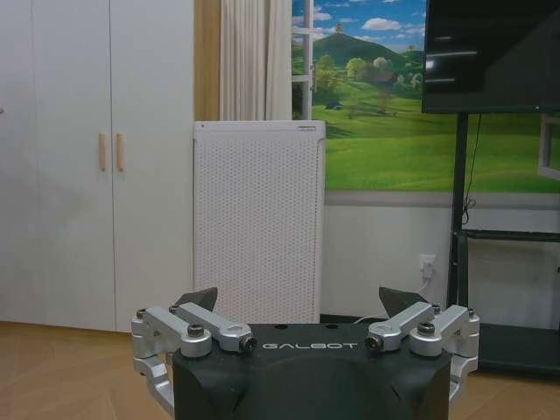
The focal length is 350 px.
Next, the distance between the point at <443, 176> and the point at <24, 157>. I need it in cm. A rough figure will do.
212

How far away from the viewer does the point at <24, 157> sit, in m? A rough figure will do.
1.67

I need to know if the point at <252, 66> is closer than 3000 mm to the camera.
yes

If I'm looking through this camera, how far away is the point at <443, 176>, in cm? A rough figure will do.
183

